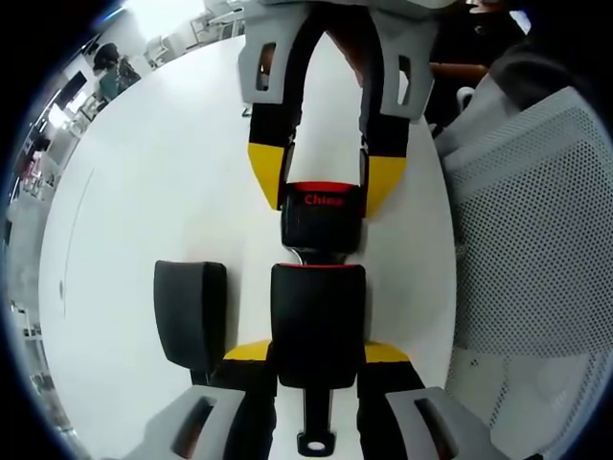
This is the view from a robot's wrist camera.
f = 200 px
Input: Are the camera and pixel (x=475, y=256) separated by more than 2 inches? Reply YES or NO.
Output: YES
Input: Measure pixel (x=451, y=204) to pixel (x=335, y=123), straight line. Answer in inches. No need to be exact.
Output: 5 inches
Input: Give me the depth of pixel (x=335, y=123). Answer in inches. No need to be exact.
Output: 7 inches
